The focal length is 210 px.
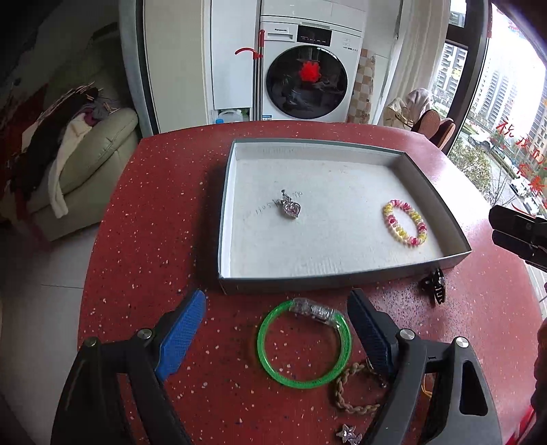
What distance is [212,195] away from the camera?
0.823 feet

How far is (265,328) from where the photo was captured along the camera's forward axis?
152 mm

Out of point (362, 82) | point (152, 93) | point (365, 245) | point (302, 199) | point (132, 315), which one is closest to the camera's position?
point (132, 315)

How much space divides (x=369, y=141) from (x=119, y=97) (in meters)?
1.209

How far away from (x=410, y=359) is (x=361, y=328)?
34mm

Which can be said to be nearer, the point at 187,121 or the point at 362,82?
the point at 187,121

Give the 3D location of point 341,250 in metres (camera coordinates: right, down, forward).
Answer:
(0.066, 0.017, 0.207)

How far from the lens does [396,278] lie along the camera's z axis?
0.620 ft

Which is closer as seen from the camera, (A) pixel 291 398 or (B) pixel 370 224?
(A) pixel 291 398

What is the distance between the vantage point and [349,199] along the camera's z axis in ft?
0.833

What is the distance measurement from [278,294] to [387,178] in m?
0.257

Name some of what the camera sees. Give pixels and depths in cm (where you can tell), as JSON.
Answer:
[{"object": "green bangle", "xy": [304, 344]}, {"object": "shallow grey box", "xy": [308, 281], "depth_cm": 16.0}, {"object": "washing machine", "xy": [308, 68], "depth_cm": 91.2}, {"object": "heart pendant", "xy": [291, 208], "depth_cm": 22.9}, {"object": "pink-yellow coil bracelet", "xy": [405, 223]}, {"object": "star clip", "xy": [347, 434]}]

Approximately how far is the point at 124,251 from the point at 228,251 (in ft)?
0.424

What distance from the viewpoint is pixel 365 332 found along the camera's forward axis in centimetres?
8.3

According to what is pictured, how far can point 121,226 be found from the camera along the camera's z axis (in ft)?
0.709

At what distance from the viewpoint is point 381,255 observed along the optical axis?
0.674 feet

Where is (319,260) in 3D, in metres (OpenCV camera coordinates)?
(0.042, 0.025, 0.199)

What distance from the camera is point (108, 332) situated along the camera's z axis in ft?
0.455
